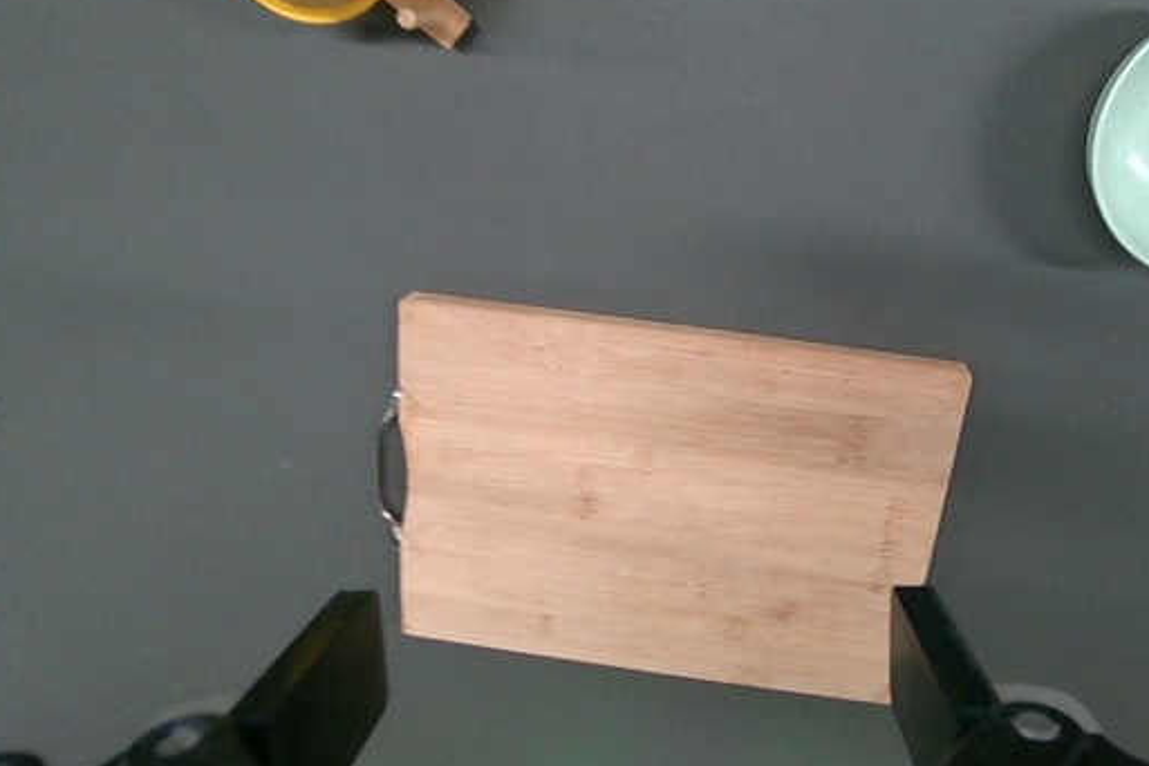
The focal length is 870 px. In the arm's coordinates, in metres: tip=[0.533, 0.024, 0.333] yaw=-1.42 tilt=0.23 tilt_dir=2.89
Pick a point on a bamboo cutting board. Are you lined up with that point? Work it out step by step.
Bamboo cutting board: at (646, 496)
Where the gripper would land: (730, 248)
Offset right in the picture ≈ -0.052 m
Offset up in the picture ≈ -0.153 m
Picture right, in the arm's axes = (cos(yaw), sin(yaw)) = (cos(-1.42), sin(-1.42)) = (0.150, -0.989)
Picture up, in the arm's axes = (-sin(yaw), cos(yaw)) = (0.989, 0.150)
Move = offset right * picture right + offset up * picture up = -0.052 * (0.150, -0.989) + (-0.153) * (0.989, 0.150) = (-0.159, 0.028) m
Goal = tip + move = (0.533, 0.024) + (-0.159, 0.028) = (0.374, 0.052) m
Distance to move = sqrt((-0.159)^2 + 0.028^2) = 0.161 m
Lined up (within 0.02 m)? 0.161 >= 0.02, so no
